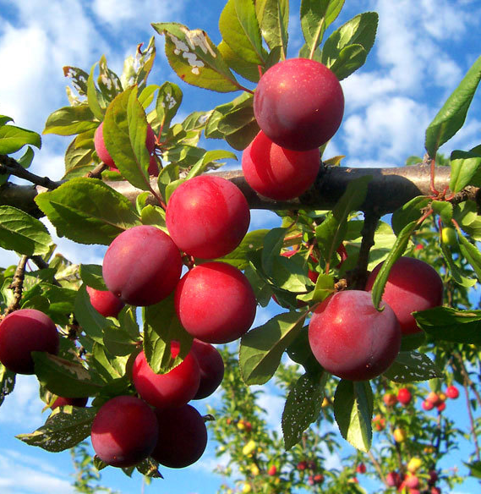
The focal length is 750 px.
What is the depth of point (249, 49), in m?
0.366
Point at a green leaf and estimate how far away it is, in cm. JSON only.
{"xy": [88, 211], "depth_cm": 34.9}
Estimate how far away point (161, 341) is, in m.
0.354
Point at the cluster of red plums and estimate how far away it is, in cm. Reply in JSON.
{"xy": [197, 310], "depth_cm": 32.7}
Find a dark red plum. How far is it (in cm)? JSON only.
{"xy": [354, 336], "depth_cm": 33.3}
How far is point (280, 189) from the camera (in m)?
0.361
